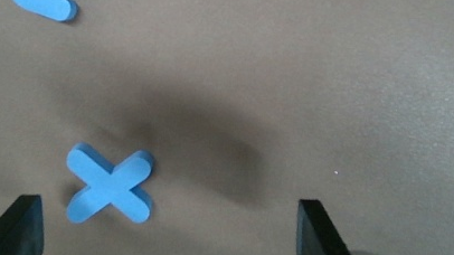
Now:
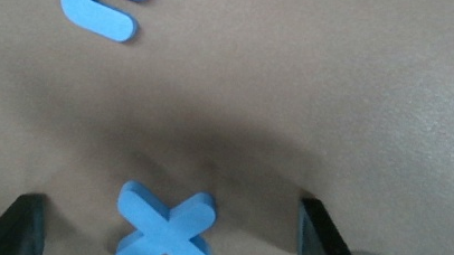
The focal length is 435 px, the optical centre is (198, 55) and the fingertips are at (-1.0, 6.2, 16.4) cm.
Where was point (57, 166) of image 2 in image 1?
[15, 131]
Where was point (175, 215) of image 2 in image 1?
[117, 169]
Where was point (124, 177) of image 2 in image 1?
[74, 139]
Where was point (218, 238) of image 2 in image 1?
[157, 189]
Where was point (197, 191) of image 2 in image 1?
[137, 149]
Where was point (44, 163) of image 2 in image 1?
[5, 130]
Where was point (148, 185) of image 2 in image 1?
[94, 145]
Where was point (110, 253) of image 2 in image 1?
[63, 205]
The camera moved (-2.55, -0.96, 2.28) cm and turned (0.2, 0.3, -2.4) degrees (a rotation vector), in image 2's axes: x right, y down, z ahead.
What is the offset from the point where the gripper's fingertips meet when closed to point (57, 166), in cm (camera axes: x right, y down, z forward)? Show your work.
Match in image 1: (15, 131)
Lens distortion: small
With the camera's turn undone = (15, 131) rotated by (-0.2, -0.3, 2.4) degrees = (9, 125)
Shift in x = 9 - 57 = -48 px
Pixels from centre = 9 - 198 = -189 px
Depth = (focal length * move right - pixels from centre * move ahead) / shift = (435 * (-2.55) - (-189) * 2.28) / (-48) = (-1109.25 - (-430.92)) / (-48) = -678.33 / (-48) = 14.1 cm
Right of the camera = (x - centre x) * depth / focal length = (57 - 198) * 14.1 / 435 = -4.6 cm
Down from the camera = (y - centre y) * depth / focal length = (166 - 55) * 14.1 / 435 = 3.6 cm
Offset = (right, down, depth) - fingertips = (-4.6, 3.6, 14.1) - (-1.0, 6.2, 16.4) = (-3.6, -2.6, -2.3) cm
Between the fingers? no
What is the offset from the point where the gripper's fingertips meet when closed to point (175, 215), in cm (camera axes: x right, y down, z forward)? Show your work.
Match in image 1: (117, 169)
Lens distortion: small
With the camera's turn undone = (117, 169) rotated by (-0.2, -0.3, 2.4) degrees = (110, 167)
Shift in x = 110 - 175 = -65 px
Pixels from centre = 110 - 198 = -88 px
Depth = (focal length * move right - pixels from centre * move ahead) / shift = (435 * (-2.55) - (-88) * 2.28) / (-65) = (-1109.25 - (-200.64)) / (-65) = -908.61 / (-65) = 14.0 cm
Right of the camera = (x - centre x) * depth / focal length = (175 - 198) * 14.0 / 435 = -0.7 cm
Down from the camera = (y - centre y) * depth / focal length = (215 - 55) * 14.0 / 435 = 5.1 cm
Offset = (right, down, depth) - fingertips = (-0.7, 5.1, 14.0) - (-1.0, 6.2, 16.4) = (0.3, -1.1, -2.4) cm
Between the fingers? maybe
